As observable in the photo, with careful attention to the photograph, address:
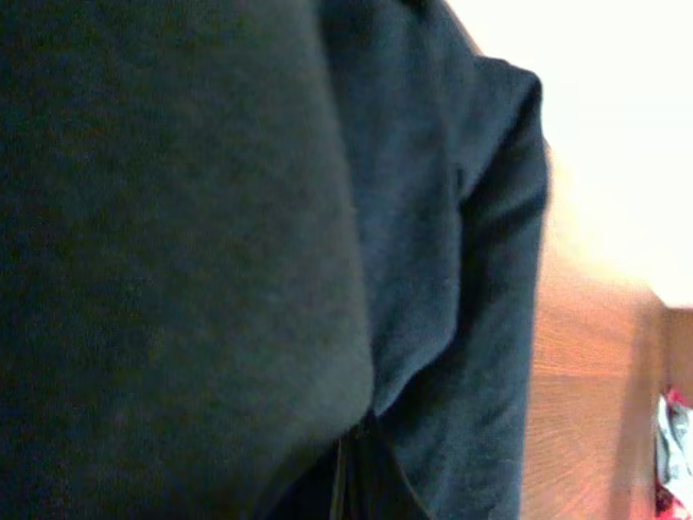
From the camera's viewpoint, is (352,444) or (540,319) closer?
(352,444)

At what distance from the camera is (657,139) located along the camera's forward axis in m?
0.29

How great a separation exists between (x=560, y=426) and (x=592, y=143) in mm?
189

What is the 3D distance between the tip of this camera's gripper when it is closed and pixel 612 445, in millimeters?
460

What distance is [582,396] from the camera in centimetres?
35.8

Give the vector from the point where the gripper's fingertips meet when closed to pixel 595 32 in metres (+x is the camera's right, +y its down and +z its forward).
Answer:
(0.109, -0.134, 0.108)

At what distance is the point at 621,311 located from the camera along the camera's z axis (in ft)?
1.67

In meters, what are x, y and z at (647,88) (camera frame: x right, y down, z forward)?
(0.156, -0.089, 0.240)

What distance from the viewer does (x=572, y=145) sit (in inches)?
12.35

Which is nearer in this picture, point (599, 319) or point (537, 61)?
point (537, 61)

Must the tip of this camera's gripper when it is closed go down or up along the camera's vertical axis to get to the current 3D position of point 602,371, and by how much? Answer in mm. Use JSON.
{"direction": "down", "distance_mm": 68}

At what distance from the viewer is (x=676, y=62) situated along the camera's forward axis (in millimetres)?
217

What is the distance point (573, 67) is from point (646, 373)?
595 mm

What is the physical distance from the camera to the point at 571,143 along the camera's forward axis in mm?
311

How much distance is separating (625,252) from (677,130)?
0.30m

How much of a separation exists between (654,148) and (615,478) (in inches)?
13.11

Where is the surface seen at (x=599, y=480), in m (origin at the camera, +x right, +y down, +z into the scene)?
(0.220, 0.191, 0.401)

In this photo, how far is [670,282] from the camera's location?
75.4 centimetres

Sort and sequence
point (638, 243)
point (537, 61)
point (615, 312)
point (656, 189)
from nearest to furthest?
point (537, 61) < point (656, 189) < point (615, 312) < point (638, 243)

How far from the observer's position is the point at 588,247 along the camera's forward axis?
1.264 ft

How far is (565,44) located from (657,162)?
0.17m

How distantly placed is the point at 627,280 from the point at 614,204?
0.18 m

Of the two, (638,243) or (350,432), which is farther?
(638,243)

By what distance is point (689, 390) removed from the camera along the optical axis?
97.4cm

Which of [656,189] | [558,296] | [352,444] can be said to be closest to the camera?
[352,444]

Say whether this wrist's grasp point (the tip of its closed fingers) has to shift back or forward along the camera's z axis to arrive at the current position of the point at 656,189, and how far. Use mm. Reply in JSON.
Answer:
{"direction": "forward", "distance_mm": 280}

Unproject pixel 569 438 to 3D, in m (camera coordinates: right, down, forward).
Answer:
(0.156, 0.125, 0.324)
